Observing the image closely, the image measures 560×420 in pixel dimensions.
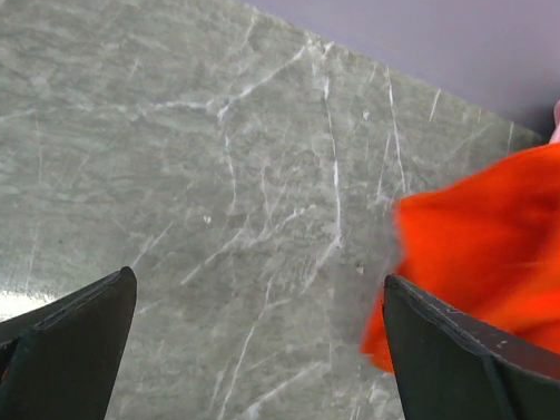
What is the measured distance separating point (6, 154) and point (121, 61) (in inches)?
5.53

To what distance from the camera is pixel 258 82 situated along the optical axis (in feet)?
1.61

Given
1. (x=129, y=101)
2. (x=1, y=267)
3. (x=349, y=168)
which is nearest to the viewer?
(x=1, y=267)

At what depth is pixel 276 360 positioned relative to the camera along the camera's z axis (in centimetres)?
40.2

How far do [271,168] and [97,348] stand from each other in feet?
1.18

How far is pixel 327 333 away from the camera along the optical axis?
1.423 ft

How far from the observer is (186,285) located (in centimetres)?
38.7

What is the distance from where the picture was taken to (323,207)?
1.568 feet

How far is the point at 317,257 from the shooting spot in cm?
45.6

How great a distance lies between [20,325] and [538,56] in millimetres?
651

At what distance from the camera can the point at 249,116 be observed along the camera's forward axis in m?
0.47

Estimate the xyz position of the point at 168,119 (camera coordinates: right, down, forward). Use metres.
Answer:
(-0.109, -0.088, 0.429)

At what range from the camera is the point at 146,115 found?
1.379 ft

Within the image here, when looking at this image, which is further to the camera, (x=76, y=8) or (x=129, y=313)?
(x=76, y=8)

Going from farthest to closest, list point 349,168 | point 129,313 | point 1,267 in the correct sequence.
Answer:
point 349,168, point 1,267, point 129,313

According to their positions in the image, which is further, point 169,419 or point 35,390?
point 169,419

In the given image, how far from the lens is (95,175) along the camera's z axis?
0.38 m

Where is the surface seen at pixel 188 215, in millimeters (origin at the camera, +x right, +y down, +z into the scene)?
(-86, 5, 408)

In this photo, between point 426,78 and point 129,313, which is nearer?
point 129,313

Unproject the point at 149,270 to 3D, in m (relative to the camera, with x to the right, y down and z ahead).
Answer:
(-0.114, 0.053, 0.377)

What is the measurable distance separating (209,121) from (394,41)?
273 millimetres

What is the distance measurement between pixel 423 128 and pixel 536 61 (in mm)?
165

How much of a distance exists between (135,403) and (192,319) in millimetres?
81
